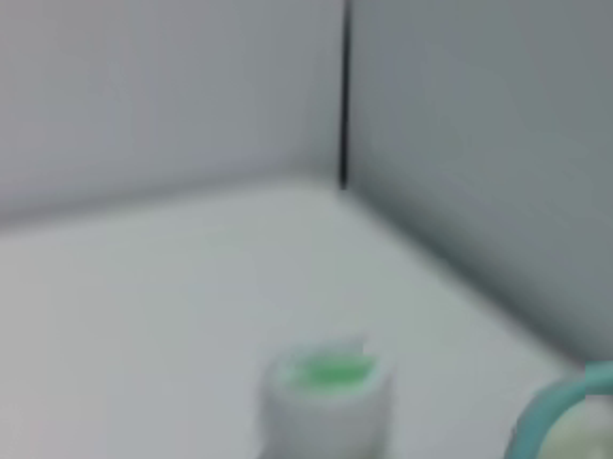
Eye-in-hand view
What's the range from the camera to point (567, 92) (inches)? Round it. The depth is 25 in.
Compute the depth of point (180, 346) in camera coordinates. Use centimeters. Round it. 65 cm.
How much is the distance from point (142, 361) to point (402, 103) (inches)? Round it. Just about 10 in.
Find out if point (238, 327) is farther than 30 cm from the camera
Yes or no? yes
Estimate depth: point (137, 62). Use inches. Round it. 31 in from the camera.
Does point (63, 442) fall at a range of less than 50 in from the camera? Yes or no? yes
